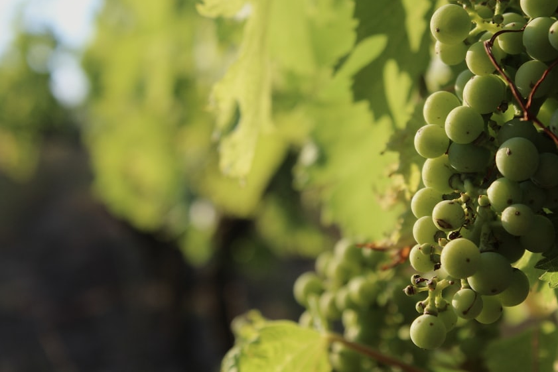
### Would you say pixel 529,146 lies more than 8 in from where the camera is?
Yes

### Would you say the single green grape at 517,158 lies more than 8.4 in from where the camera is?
Yes

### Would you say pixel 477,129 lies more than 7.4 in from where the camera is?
Yes

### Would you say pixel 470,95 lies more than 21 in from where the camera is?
No

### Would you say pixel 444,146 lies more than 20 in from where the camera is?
No

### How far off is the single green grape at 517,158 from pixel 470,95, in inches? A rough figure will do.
It's about 1 in.

